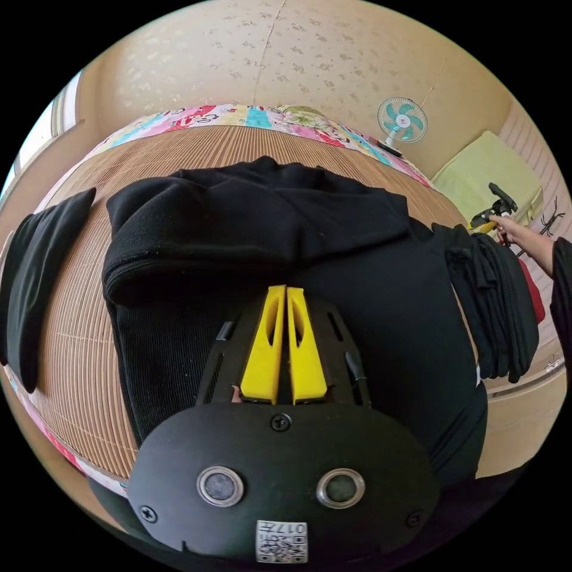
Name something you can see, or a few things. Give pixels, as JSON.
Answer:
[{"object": "fan", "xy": [401, 120]}, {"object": "bamboo mat", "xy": [78, 357]}, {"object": "black long sleeve", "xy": [268, 238]}, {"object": "colourful quilt", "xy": [249, 116]}]

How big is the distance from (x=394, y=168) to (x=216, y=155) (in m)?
0.79

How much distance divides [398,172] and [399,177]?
0.10 meters

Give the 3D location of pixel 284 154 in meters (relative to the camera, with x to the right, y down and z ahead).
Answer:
(-0.012, -0.340, 0.332)

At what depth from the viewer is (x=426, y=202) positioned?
46.3cm

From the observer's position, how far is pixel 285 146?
0.37m

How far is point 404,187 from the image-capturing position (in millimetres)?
456

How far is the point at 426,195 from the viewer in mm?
521

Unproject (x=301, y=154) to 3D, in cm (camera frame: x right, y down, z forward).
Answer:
(3.3, -37.2, 36.1)

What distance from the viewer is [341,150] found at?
0.48 m

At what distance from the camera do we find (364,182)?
0.36 m

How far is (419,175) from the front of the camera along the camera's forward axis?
0.71 m

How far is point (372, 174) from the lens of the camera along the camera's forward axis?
415 mm
